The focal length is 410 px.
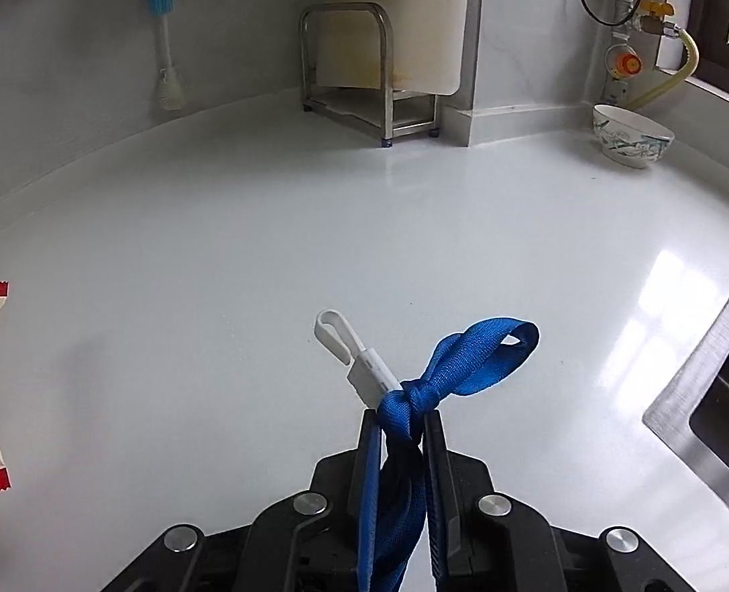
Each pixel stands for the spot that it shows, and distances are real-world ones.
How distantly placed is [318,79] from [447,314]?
1.469 ft

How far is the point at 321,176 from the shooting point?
39.3cm

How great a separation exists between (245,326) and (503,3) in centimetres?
43.4

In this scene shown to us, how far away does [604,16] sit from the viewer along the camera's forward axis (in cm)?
41.5

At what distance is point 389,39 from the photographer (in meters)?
0.363

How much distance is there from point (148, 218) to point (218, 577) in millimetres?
370

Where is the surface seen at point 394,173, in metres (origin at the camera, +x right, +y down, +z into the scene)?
(0.028, -0.121, 0.394)

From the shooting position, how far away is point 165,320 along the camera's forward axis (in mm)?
248

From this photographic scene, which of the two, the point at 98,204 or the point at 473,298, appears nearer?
the point at 473,298

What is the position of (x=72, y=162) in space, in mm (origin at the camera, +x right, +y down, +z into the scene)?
(-397, -187, 433)

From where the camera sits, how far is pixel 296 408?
19.7cm

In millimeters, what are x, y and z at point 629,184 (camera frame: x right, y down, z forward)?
(305, -139, 399)

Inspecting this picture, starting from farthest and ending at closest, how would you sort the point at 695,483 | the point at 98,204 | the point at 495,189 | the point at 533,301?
the point at 98,204, the point at 495,189, the point at 533,301, the point at 695,483

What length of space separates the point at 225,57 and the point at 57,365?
45.2 cm

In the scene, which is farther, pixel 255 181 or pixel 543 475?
pixel 255 181

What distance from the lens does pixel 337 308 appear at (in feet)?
0.819

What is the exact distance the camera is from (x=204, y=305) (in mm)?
257

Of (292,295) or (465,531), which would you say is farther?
(292,295)

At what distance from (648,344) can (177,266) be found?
1.105 feet

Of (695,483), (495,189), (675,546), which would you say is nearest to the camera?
(675,546)

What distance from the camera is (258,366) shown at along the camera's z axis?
0.714 ft

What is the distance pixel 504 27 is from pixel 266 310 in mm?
410

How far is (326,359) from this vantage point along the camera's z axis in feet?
0.721
